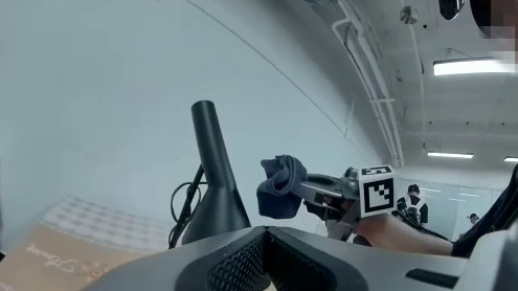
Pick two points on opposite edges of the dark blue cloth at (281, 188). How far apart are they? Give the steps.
Actual size: about 12.3 cm
Edges: (277, 217), (286, 155)
Size in pixels = sqrt((286 - 277)^2 + (217 - 155)^2) = 63 px
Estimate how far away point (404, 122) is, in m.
3.418
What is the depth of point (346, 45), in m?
1.446
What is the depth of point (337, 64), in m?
2.180
